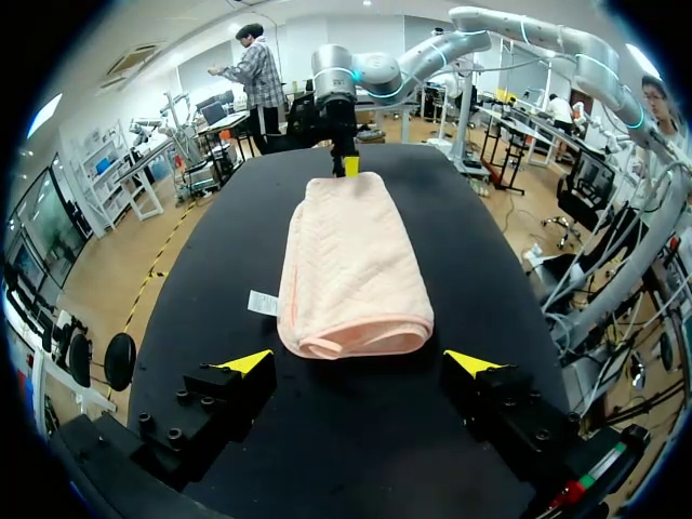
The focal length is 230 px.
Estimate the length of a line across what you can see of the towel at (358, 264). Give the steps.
Real size ≈ 19.6 cm
Edge pixels: (282, 271), (417, 260)
Size in pixels = √((417 - 282)² + (271 - 260)²) = 135 px
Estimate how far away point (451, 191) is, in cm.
48.1
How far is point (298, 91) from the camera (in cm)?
270.8
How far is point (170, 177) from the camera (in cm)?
261.9
